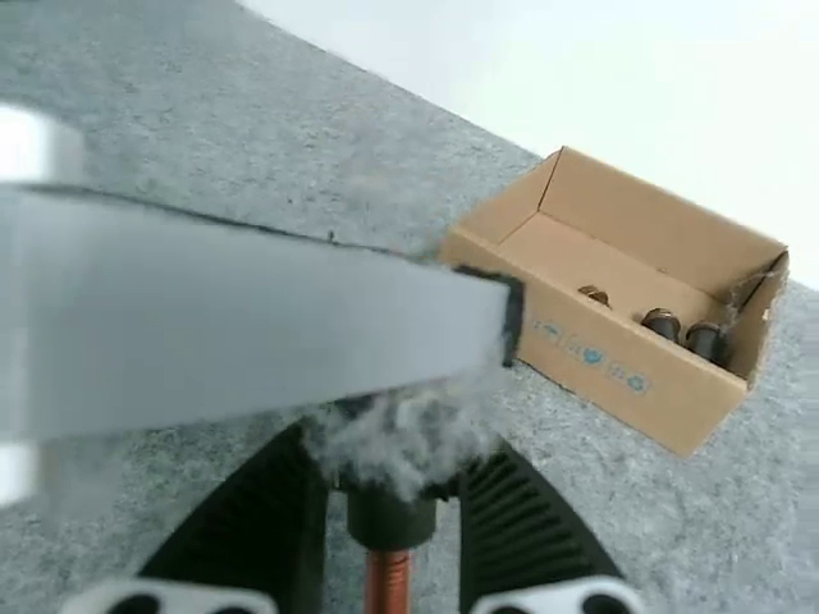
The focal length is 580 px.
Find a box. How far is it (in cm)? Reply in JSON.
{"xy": [602, 365], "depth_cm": 26.7}
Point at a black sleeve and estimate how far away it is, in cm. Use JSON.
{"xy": [385, 513], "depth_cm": 11.0}
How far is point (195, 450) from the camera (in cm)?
22.2
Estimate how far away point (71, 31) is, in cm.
49.9
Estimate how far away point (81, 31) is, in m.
0.503
